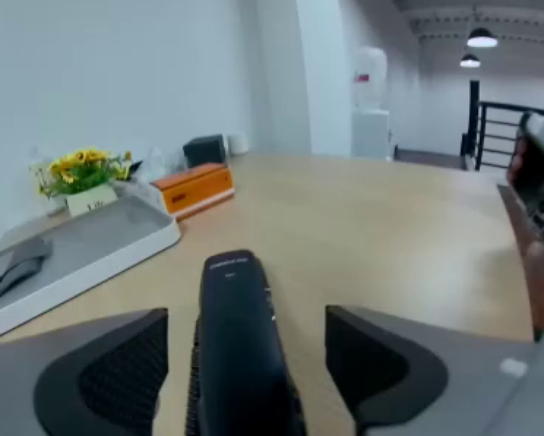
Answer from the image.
The point at x=179, y=87 has a depth from the camera of 76.6 centimeters.
Of the point at x=217, y=65 and the point at x=335, y=230, nearest the camera position is the point at x=335, y=230.
Between the point at x=239, y=123 and the point at x=78, y=316, the nearer to the camera turns out to be the point at x=78, y=316.
The Euclidean distance from the point at x=78, y=316 to the point at x=179, y=87 measures 88.3 centimeters.
The camera's distance to the point at x=59, y=117 comes out to 48.7 centimeters.
